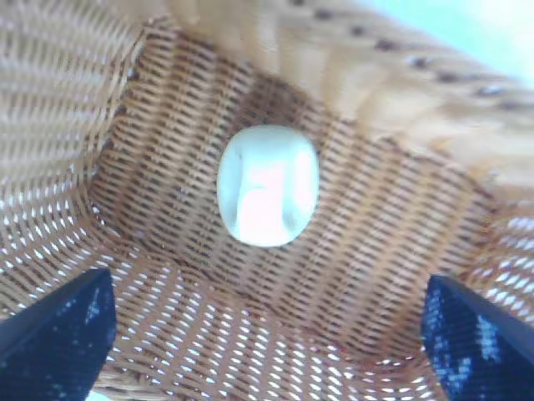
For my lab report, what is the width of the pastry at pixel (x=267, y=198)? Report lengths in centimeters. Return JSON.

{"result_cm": 5.5}

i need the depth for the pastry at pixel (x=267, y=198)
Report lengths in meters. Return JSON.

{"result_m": 0.206}

